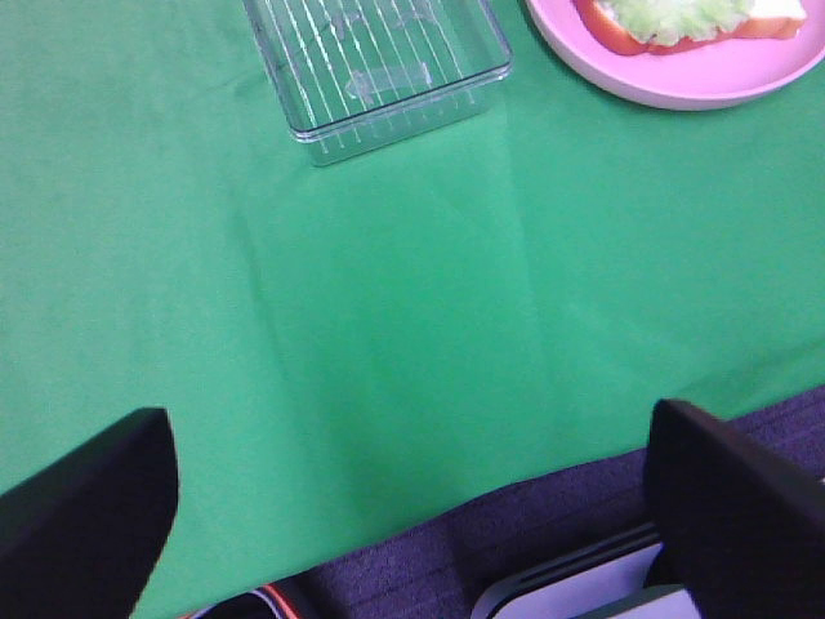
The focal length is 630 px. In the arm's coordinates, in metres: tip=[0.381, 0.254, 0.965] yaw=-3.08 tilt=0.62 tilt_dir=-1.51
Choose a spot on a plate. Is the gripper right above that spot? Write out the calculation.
Plate: pixel (726, 74)
Spot straight below the gripper: (397, 449)
Offset right in the image ~ 0.204 m
Offset up in the image ~ 0.233 m
Image right, in the arm's axes = (cos(yaw), sin(yaw)) = (cos(-3.08), sin(-3.08)) = (-0.998, -0.062)
Image up, in the arm's axes = (-sin(yaw), cos(yaw)) = (0.062, -0.998)
Move = offset right * image right + offset up * image up = 0.204 * (-0.998, -0.062) + 0.233 * (0.062, -0.998) = (-0.189, -0.245) m
New position = tip + move = (0.381, 0.254) + (-0.189, -0.245) = (0.192, 0.009) m
Length of the move = sqrt((-0.189)**2 + (-0.245)**2) = 0.309 m
Lined up (within 0.02 m)? 0.309 >= 0.02, so no
